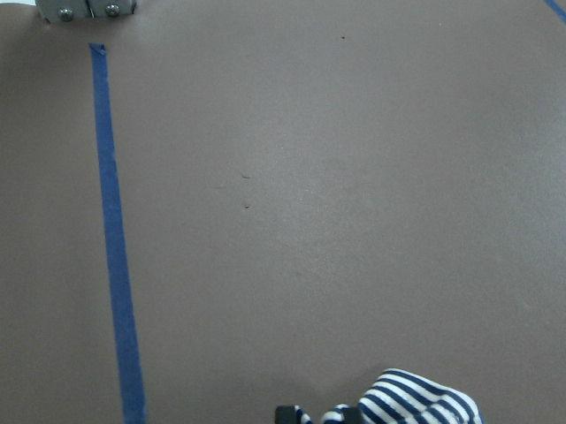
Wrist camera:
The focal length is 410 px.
Report the point-to-point distance between the surface at <231, 91> and the surface at <41, 244>.
(a) 105 mm
(b) 155 mm
-> b
Estimate the camera's range to the surface at <415, 357>.
(a) 202 mm
(b) 494 mm
(c) 316 mm
-> a
Along the viewing direction, how far away is the surface at <168, 242>?
(a) 377 mm
(b) 224 mm
(c) 633 mm
(d) 1062 mm
-> b
How far is the surface at <56, 246> located from the surface at <472, 34>?
(a) 355 mm
(b) 246 mm
(c) 171 mm
-> a
Estimate how far from the lens the surface at <231, 91> is.
(a) 289 mm
(b) 417 mm
-> a
